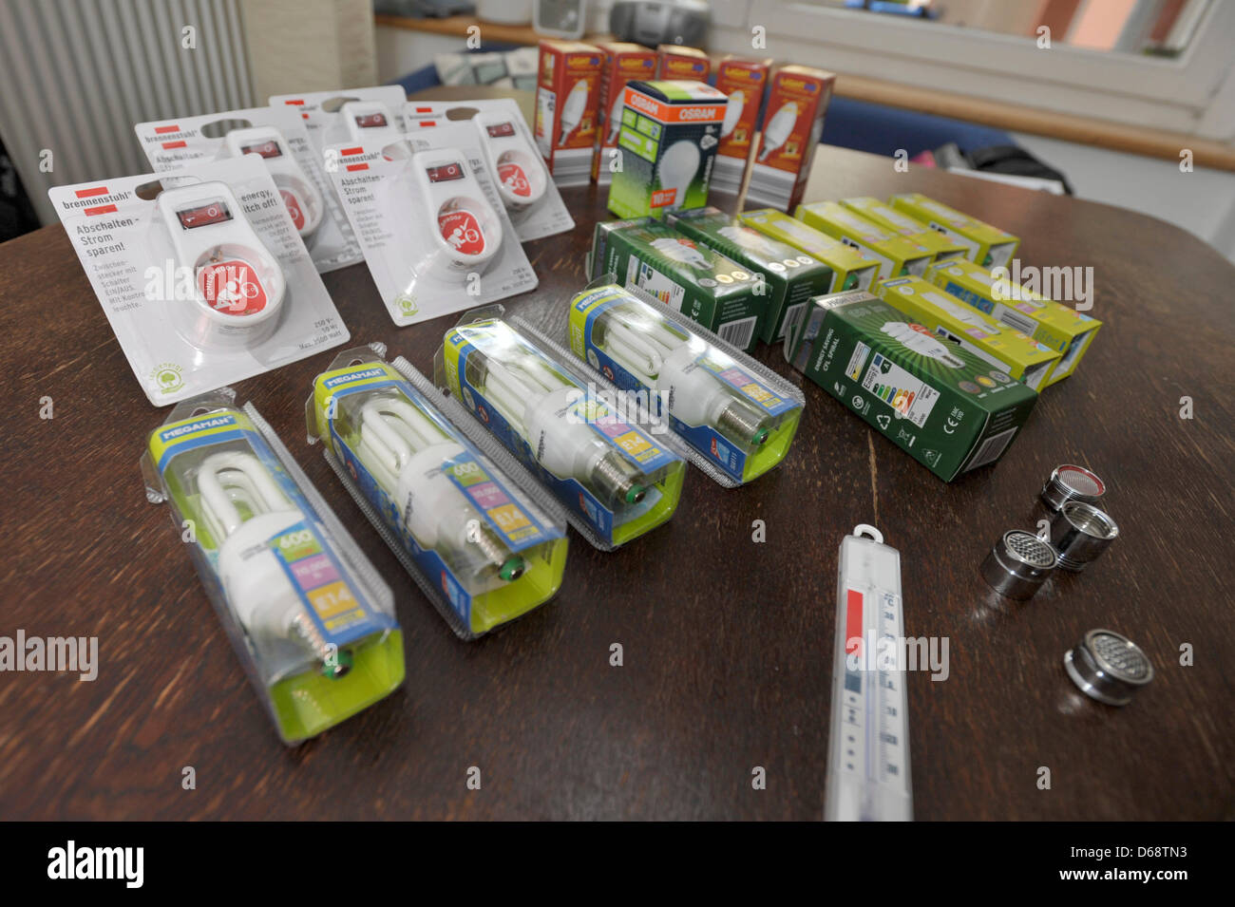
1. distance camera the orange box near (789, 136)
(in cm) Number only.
62.2
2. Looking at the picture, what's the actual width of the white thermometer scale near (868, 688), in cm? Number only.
2.4
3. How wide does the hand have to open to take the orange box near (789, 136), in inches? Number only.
1.6
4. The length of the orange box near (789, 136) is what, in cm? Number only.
10.6
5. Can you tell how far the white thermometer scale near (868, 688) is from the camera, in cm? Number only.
29.6
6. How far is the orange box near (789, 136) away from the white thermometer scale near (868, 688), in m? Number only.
0.455
